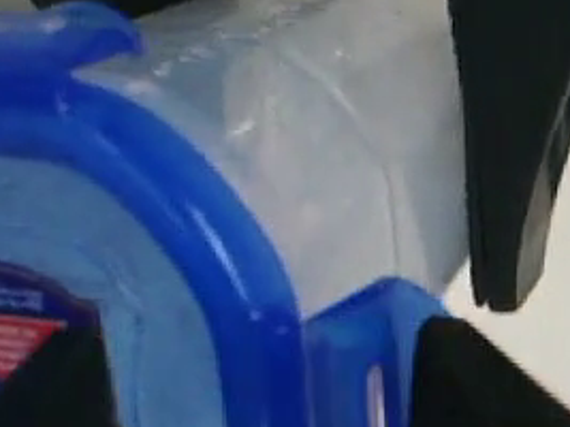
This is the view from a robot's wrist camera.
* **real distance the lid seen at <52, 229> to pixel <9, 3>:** 17.0 cm
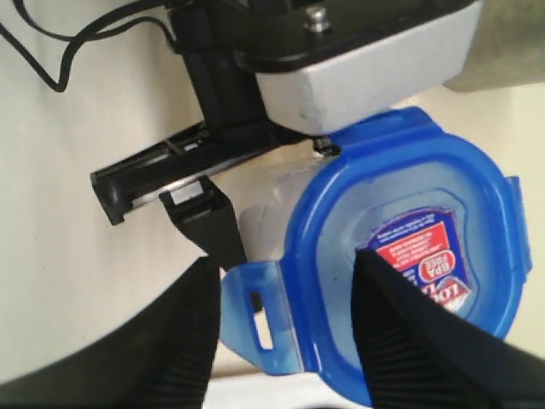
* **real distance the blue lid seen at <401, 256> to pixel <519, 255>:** 4.1 cm
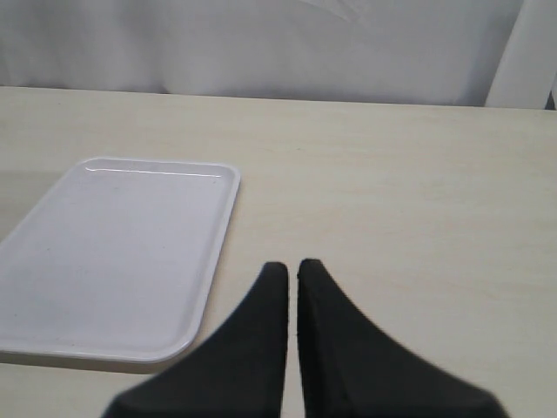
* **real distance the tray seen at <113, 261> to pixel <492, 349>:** 32.4 cm
